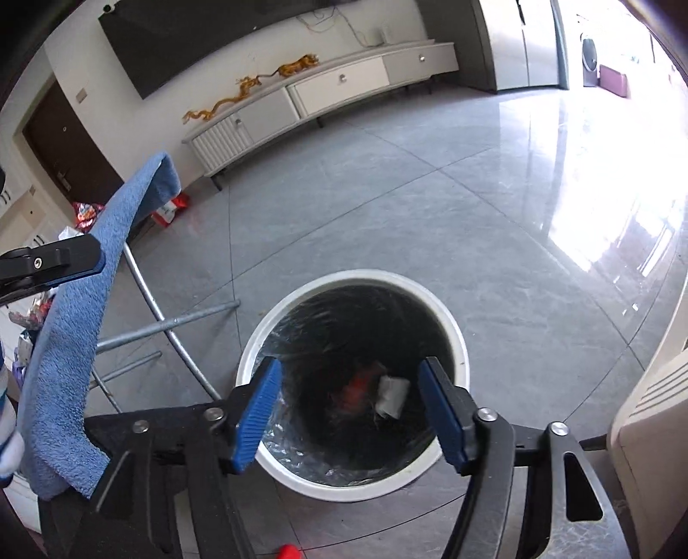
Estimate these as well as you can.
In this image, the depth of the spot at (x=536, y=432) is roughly 0.063 metres.
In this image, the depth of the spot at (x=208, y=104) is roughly 1.134 metres.
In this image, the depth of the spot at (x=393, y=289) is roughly 0.283 metres.
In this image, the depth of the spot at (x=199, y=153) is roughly 1.147 metres.
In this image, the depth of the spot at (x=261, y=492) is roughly 0.396 metres.
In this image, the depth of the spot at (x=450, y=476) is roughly 0.335 metres.
